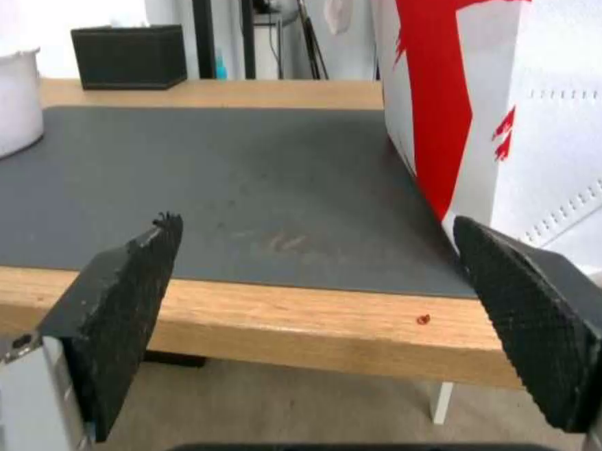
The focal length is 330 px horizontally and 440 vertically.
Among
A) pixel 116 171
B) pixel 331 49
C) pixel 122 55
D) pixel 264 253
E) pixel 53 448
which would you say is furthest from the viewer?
pixel 331 49

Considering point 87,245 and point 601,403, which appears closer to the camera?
point 601,403

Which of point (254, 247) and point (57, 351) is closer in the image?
point (57, 351)

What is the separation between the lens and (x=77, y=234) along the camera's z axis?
29.7 centimetres

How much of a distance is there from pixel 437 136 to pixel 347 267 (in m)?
0.100

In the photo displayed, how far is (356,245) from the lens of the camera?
286mm

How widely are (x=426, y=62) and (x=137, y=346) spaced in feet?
0.761

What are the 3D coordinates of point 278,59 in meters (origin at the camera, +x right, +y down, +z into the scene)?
(-0.130, -0.727, 1.929)

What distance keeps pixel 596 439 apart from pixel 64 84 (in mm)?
1042

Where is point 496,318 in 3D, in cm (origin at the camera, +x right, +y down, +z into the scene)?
(6.2, 2.2, 10.6)

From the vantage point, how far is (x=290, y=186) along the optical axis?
35.9 cm

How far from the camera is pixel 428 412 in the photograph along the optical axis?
3.513 feet

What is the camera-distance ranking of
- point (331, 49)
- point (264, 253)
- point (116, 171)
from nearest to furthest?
point (264, 253)
point (116, 171)
point (331, 49)

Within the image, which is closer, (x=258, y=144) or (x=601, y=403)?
(x=601, y=403)

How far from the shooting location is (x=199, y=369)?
46.83 inches

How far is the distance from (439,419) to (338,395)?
31.9 cm

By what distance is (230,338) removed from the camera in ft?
0.761

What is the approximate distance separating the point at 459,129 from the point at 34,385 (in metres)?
0.238

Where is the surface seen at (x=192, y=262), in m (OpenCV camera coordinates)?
(-0.088, 0.023, 0.268)

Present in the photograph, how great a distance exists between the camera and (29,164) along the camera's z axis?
16.04 inches

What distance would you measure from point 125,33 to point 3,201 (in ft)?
1.552

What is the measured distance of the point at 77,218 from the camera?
31.6cm

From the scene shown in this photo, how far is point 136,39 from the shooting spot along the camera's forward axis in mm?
711
